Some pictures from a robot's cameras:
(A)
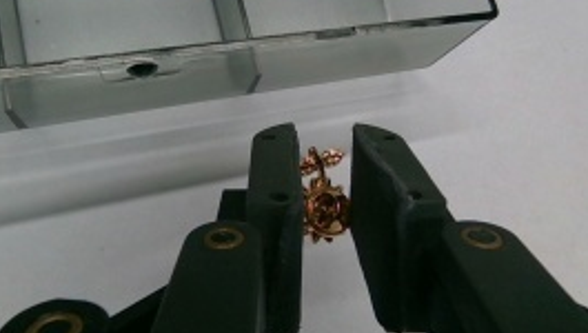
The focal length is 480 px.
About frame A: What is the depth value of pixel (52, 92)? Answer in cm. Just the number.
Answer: 10.3
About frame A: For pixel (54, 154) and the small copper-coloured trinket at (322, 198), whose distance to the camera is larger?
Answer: pixel (54, 154)
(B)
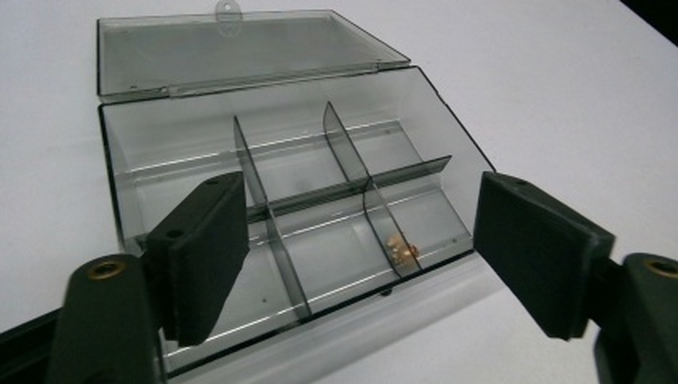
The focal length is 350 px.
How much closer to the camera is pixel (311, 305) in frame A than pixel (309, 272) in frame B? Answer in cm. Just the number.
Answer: 4.2
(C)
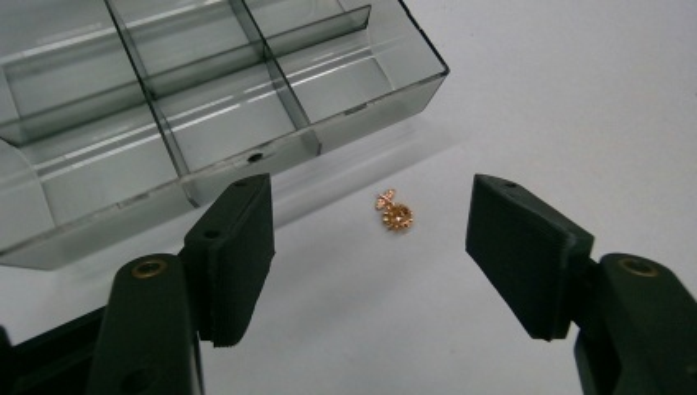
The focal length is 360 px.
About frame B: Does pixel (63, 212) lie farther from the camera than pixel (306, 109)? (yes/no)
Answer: No.
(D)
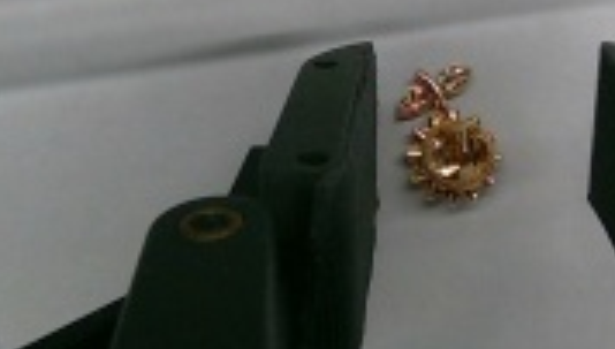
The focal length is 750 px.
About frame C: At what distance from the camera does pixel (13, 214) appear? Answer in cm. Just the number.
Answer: 15.7
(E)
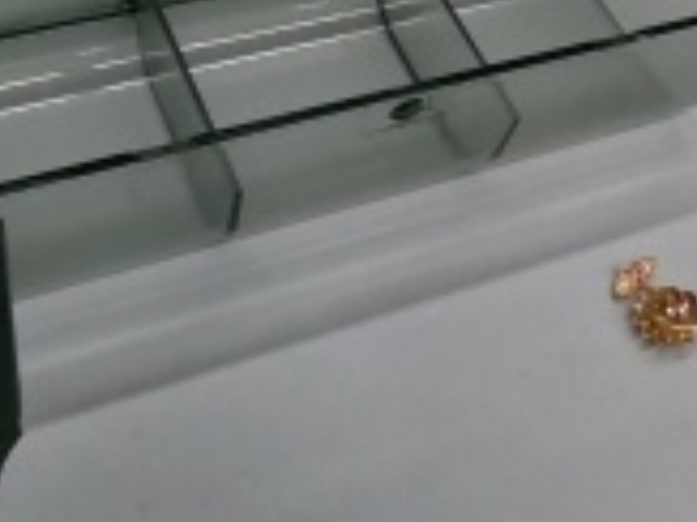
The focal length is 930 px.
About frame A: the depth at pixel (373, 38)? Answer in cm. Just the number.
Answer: 11.9
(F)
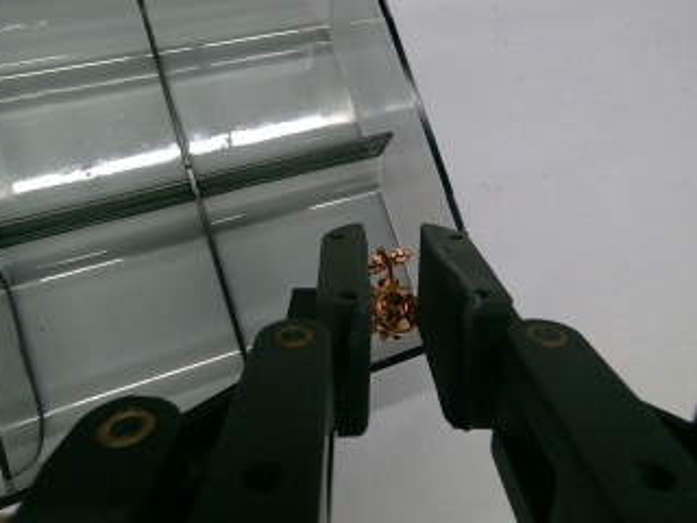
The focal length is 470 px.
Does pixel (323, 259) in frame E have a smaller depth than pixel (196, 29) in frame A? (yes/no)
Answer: No.
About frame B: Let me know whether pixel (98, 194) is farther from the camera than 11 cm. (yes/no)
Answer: Yes.
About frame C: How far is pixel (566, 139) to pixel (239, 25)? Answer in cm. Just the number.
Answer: 20.1
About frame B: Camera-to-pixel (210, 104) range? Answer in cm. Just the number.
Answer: 20.4
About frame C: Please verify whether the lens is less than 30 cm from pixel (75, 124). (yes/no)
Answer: Yes.
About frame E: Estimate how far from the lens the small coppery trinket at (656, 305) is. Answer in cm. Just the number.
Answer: 20.0
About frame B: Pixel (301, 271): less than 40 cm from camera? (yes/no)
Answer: Yes.
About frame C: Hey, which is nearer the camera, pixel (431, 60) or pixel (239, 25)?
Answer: pixel (431, 60)
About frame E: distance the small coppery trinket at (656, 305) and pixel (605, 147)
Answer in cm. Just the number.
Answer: 4.3
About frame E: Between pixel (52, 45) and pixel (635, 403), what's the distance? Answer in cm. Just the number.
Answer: 14.6
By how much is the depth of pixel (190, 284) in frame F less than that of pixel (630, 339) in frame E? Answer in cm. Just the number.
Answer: 4.8
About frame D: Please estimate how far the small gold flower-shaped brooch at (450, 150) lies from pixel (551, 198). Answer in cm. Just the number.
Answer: 2.0
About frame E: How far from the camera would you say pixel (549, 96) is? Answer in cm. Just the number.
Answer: 18.3
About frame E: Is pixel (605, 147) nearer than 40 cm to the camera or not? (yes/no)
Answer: Yes.
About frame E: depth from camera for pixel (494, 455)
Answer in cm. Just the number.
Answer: 17.9
